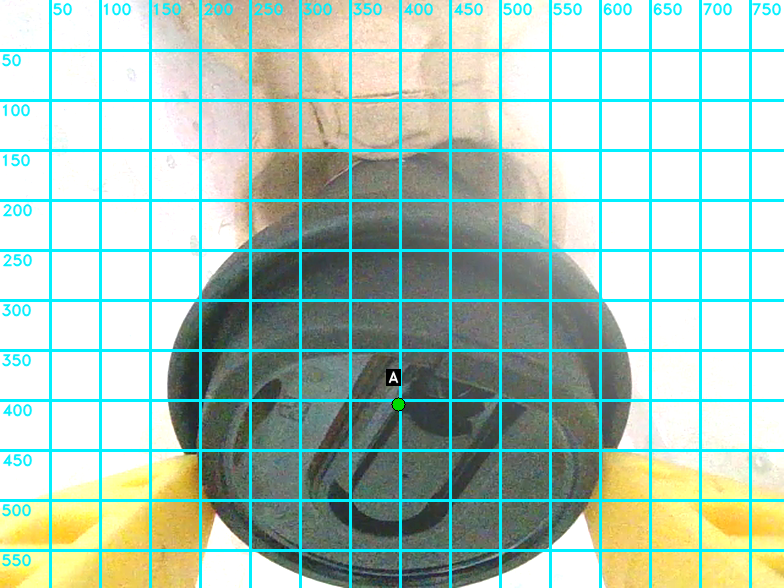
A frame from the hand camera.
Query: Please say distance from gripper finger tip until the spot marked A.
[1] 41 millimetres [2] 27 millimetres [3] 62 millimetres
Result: 2
